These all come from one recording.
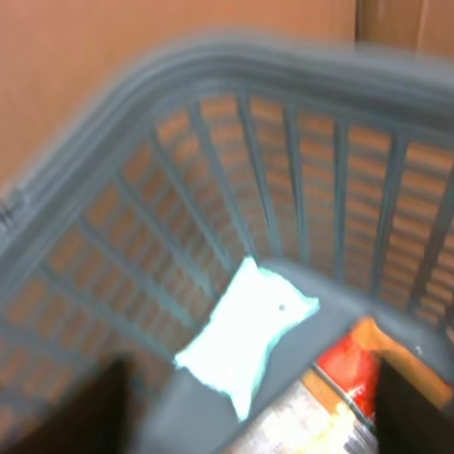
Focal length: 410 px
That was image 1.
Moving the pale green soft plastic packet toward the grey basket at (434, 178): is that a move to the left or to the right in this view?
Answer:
Right.
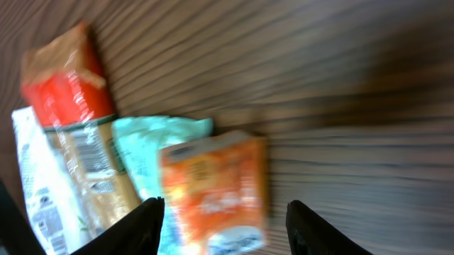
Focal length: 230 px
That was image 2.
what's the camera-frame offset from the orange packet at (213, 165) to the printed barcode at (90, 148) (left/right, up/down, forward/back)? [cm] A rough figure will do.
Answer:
Left 10 cm, then up 0 cm, then forward 7 cm.
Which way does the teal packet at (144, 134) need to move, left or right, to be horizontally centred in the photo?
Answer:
Right.
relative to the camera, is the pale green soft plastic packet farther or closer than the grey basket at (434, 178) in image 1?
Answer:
Farther.
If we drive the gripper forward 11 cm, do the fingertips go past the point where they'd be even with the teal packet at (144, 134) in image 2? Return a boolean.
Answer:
True
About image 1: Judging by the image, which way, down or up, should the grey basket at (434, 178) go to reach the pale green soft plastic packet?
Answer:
Down.
